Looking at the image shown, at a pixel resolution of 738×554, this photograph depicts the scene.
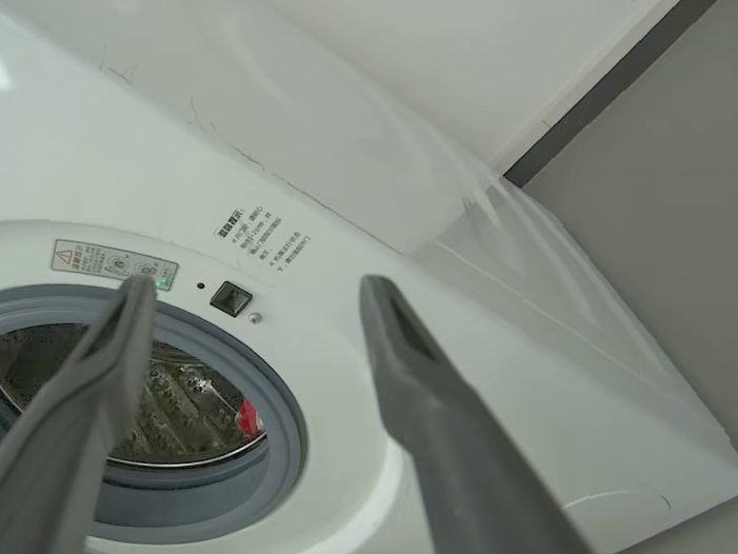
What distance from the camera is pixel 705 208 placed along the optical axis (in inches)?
27.54

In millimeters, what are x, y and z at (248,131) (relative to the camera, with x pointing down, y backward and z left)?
(-87, -298, 70)

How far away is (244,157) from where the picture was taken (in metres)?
0.270

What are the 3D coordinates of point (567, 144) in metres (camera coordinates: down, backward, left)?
(-0.224, -0.951, -0.326)

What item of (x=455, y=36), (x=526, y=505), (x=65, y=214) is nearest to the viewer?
(x=526, y=505)

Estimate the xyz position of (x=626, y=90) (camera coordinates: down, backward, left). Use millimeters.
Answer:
(-296, -903, -398)

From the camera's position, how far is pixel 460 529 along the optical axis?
0.232ft

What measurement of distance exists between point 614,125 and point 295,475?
73.5cm

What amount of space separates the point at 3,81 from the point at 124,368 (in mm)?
230

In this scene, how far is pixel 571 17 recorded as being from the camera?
82.9cm

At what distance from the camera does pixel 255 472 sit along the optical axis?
52.8 centimetres

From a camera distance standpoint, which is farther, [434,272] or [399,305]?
[434,272]

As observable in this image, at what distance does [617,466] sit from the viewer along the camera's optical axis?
0.463 m

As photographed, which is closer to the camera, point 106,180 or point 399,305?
point 399,305

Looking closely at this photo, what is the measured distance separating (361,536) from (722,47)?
0.789 meters

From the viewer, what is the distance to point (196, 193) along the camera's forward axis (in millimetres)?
274

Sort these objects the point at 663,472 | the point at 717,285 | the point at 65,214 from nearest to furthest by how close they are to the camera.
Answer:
the point at 65,214 → the point at 663,472 → the point at 717,285

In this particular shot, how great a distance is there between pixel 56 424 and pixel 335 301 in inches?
10.37

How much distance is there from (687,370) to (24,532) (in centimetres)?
68.3

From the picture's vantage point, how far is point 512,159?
3.149 ft

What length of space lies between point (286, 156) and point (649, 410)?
0.330 metres

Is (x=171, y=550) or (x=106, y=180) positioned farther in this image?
(x=171, y=550)

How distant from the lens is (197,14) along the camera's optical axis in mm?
408
